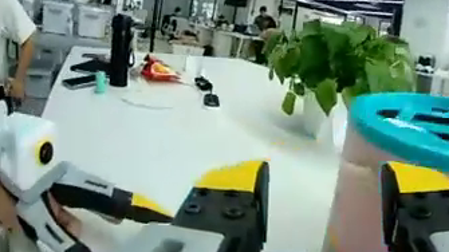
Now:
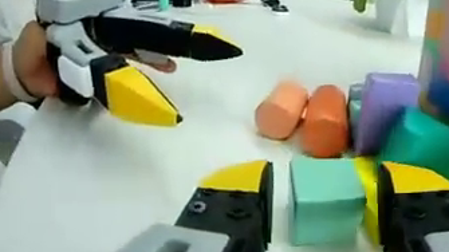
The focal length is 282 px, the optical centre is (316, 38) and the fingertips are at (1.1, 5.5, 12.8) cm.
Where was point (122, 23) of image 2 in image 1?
[70, 188]
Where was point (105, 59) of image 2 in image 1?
[76, 249]
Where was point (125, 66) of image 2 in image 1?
out of view
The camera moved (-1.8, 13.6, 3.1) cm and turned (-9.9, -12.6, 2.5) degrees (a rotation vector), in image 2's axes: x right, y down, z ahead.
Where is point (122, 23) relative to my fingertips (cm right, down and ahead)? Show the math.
Match in image 1: (70, 188)
Lens distortion: too large to triangulate
Depth by eye ≈ 20.3 cm
Right of the camera ≈ -16.8 cm
Down from the camera ≈ -1.3 cm
Offset = (right, down, depth) - fingertips = (-16.8, -1.3, 20.3) - (1.1, 5.5, 12.8) = (-17.9, -6.8, 7.5) cm
Would closing now pinch that exact spot? no
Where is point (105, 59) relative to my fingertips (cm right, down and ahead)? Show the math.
Match in image 1: (76, 249)
Lens distortion: too large to triangulate
Depth by eye ≈ 13.6 cm
Right of the camera ≈ -12.8 cm
Down from the camera ≈ 1.3 cm
Offset = (right, down, depth) - fingertips = (-12.8, 1.3, 13.6) - (1.1, 5.5, 12.8) = (-13.9, -4.2, 0.8) cm
Would closing now pinch that exact spot? no
